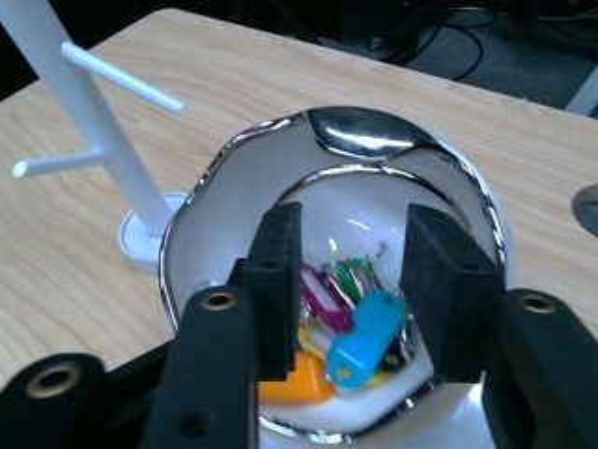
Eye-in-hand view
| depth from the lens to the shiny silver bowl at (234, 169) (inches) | 7.0 |
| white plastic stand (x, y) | (101, 131) |
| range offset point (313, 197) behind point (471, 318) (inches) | 4.8 |
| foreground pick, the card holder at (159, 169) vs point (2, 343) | Not in the image. |
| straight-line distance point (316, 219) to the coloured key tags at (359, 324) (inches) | 2.1 |
